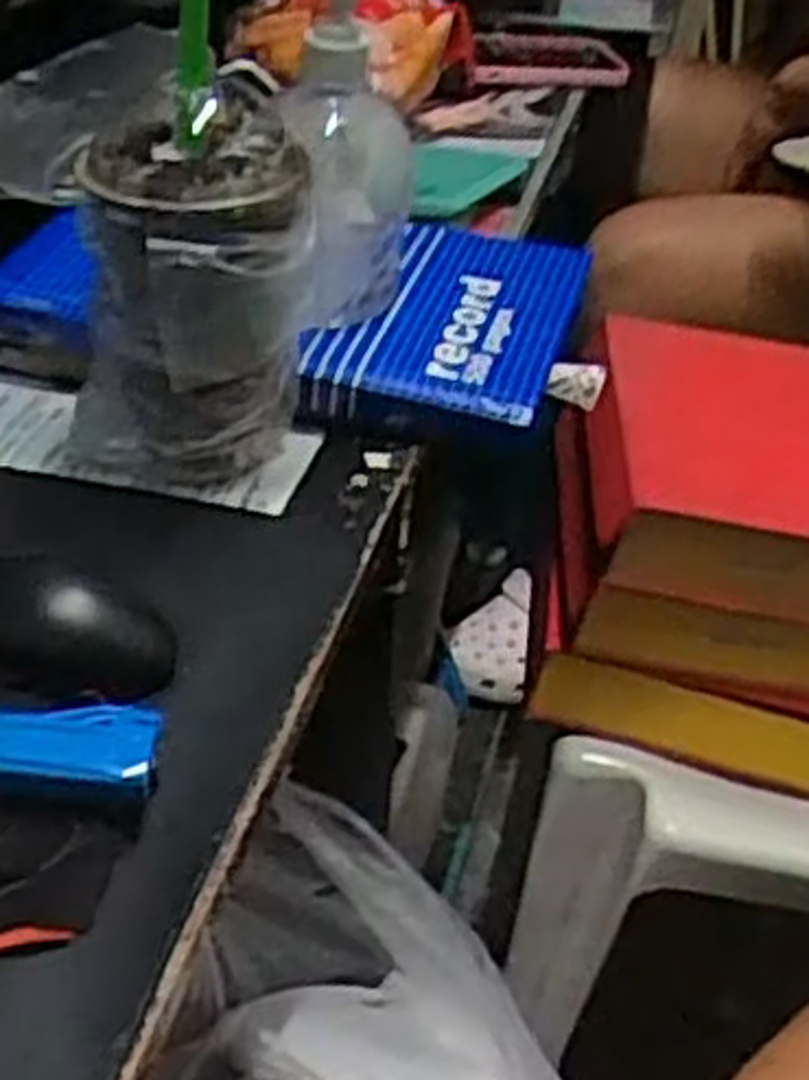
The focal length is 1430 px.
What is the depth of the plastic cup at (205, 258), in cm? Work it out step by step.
Edges: (216, 83), (205, 488)
Real span ≈ 18.3 cm
Span in pixels = √((216 - 205)² + (488 - 83)²) = 405 px
Depth = focal length · real span / span in pixels = 1430 · 18.3 / 405 = 64.6 cm
